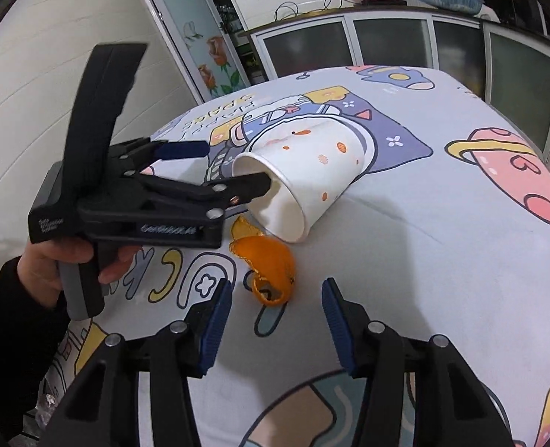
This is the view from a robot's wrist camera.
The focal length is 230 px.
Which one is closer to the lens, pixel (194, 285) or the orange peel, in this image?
the orange peel
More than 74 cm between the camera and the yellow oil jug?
not found
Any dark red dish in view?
nope
